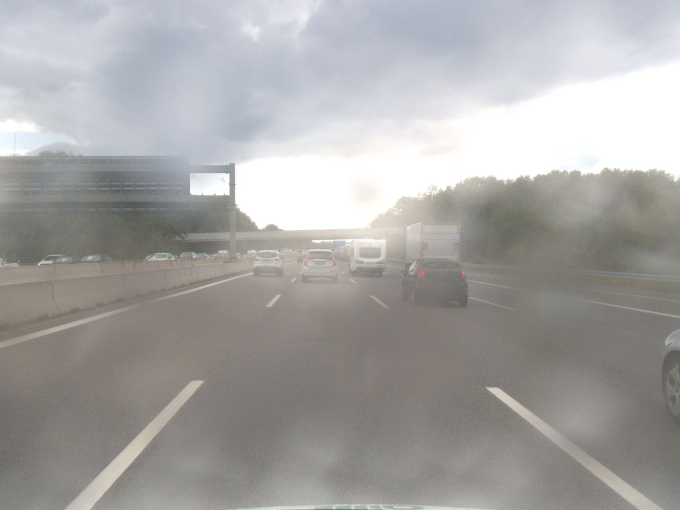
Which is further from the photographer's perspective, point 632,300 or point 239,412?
point 632,300

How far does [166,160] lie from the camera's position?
69726 millimetres

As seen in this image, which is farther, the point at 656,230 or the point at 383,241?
the point at 656,230

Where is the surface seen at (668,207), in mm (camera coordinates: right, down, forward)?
(24108, -3341, 50637)

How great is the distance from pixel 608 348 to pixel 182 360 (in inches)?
278

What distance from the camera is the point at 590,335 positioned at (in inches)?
523

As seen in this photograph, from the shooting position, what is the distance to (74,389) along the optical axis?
7629 mm

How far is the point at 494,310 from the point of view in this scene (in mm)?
19805

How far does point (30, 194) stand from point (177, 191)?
15211 millimetres

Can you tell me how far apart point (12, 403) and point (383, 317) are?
11.1m

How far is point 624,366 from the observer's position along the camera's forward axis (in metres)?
9.70

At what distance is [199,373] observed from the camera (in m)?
8.85

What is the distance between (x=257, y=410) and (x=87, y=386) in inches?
90.9

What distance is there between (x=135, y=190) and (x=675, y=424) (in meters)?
68.1

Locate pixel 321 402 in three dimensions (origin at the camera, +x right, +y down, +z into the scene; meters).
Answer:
(-0.19, 1.46, 7.15)

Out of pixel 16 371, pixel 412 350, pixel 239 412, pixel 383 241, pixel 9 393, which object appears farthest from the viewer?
pixel 383 241

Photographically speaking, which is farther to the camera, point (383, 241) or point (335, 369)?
point (383, 241)

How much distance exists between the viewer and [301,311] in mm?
18325

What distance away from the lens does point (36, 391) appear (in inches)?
297

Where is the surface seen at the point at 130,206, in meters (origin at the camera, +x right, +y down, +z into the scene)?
(-21.42, -4.74, 70.00)

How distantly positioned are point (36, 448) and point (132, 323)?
9485 millimetres

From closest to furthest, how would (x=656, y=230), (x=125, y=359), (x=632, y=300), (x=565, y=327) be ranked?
1. (x=125, y=359)
2. (x=565, y=327)
3. (x=632, y=300)
4. (x=656, y=230)

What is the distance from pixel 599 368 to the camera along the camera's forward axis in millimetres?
9450
